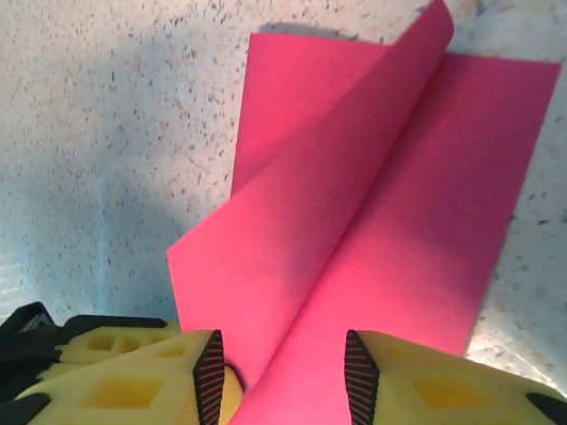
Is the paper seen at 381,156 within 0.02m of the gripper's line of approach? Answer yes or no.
No
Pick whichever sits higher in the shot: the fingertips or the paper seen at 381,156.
The paper seen at 381,156
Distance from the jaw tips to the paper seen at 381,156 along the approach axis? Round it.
Approx. 3cm
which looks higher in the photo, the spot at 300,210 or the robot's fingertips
The spot at 300,210
